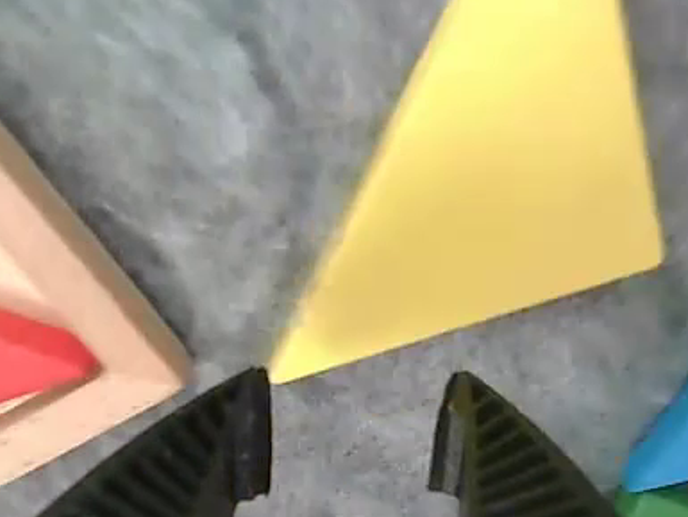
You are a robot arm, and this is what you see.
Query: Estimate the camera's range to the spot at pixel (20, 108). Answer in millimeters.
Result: The camera is 127 mm from the spot at pixel (20, 108).
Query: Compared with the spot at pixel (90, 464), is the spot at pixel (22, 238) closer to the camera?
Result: yes
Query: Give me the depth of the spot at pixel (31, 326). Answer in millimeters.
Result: Around 140 mm.
